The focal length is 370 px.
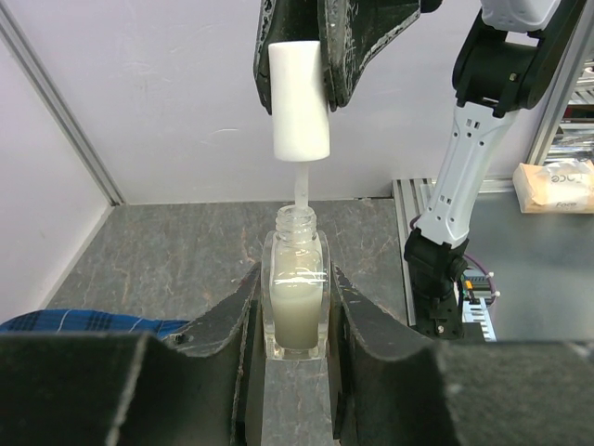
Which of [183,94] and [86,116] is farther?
[86,116]

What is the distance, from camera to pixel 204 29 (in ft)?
2.181

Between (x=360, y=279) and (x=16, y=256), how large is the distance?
671 millimetres

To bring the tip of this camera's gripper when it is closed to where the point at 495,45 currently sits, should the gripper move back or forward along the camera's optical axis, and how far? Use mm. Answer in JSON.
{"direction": "forward", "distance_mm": 241}

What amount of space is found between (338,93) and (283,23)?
2.5cm

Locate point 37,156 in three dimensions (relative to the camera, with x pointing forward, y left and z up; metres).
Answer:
(0.756, 0.557, 0.143)

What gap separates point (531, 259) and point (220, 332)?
28.70 inches

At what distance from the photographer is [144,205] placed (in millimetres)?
926

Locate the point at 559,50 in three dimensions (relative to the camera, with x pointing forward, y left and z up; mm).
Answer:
(363, -259, 175)

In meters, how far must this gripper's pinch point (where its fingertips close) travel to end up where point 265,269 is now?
0.040

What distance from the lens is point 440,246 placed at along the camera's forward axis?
1.707 feet

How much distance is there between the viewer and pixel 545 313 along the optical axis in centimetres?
58.5

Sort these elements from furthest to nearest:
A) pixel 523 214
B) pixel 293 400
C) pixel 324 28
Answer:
pixel 523 214
pixel 293 400
pixel 324 28

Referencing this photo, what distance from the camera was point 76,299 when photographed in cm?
73.2

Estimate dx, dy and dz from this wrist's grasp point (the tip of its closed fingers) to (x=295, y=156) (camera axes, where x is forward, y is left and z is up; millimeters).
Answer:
(-46, 0, 38)

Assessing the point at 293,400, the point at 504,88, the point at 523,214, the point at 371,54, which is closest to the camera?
the point at 371,54

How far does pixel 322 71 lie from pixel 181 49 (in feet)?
2.327

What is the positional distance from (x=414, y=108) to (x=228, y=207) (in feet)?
1.546

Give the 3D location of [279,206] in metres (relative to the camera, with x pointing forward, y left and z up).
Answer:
(0.854, 0.053, 0.041)

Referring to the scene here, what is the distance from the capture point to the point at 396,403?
0.050 meters

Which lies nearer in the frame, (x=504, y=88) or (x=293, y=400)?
(x=504, y=88)

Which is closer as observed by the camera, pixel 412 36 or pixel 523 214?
pixel 412 36

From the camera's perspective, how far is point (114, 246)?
83.0cm

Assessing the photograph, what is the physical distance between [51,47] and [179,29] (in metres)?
0.274

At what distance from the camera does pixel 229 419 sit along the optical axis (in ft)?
0.211

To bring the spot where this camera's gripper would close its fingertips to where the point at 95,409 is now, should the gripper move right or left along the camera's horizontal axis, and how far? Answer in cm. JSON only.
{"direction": "left", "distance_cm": 1.6}

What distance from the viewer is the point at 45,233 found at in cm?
77.0
